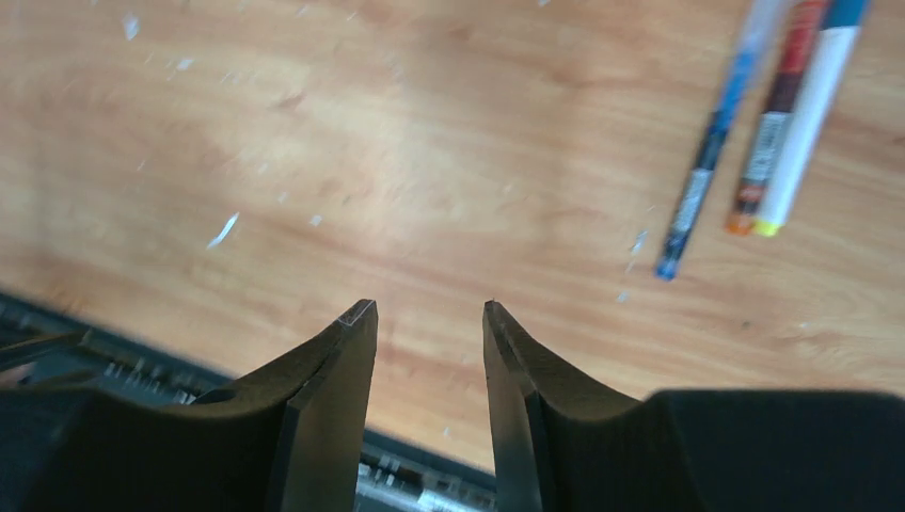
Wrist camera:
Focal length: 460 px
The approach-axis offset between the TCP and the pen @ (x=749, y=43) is 12.3 centimetres.
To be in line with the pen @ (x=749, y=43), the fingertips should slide 14.1 centimetres to the right.
